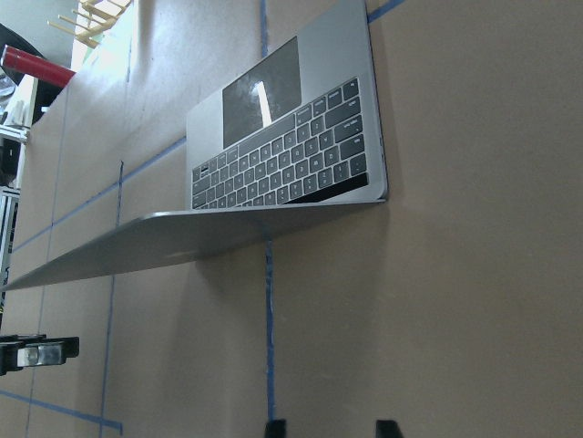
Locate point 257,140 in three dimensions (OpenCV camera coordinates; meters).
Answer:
(-0.039, -0.086, 0.471)

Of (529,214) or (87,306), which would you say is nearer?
(529,214)

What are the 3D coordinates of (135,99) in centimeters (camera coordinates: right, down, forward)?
(-28.9, -21.8, 77.5)

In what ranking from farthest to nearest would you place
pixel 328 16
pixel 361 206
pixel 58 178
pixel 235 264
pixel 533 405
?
pixel 58 178 > pixel 235 264 > pixel 328 16 > pixel 361 206 > pixel 533 405

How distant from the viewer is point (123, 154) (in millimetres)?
769

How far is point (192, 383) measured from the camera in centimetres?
49.5

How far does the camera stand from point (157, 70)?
28.52 inches

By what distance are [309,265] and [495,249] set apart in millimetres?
167

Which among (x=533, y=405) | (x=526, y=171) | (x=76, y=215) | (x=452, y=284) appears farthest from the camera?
(x=76, y=215)

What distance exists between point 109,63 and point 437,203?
0.850m

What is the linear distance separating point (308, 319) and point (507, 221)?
0.620 feet

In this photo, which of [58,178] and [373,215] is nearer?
[373,215]

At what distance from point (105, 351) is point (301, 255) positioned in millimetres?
458

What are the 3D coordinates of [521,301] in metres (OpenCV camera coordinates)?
(0.142, 0.052, 0.261)

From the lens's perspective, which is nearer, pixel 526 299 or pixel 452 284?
pixel 526 299

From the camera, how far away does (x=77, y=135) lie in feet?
3.270

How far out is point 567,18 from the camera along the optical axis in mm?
270

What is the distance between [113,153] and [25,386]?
596 millimetres

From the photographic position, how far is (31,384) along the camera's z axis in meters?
0.929

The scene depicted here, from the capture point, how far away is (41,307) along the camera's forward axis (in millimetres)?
973

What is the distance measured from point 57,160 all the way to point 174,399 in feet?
2.692

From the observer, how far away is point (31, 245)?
3.691ft

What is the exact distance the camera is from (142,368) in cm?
58.5
